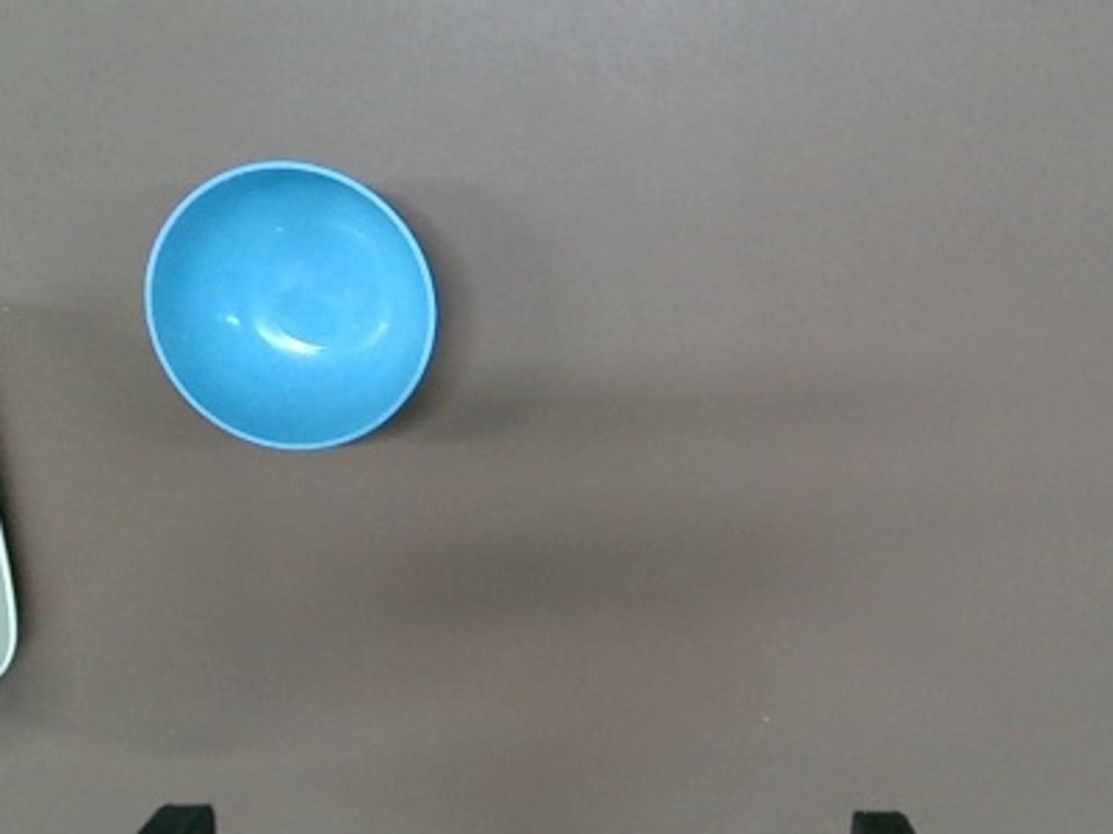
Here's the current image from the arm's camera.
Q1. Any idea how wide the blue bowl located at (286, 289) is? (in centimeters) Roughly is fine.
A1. Roughly 13 centimeters.

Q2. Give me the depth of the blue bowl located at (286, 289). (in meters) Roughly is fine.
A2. Depth: 0.53 meters.

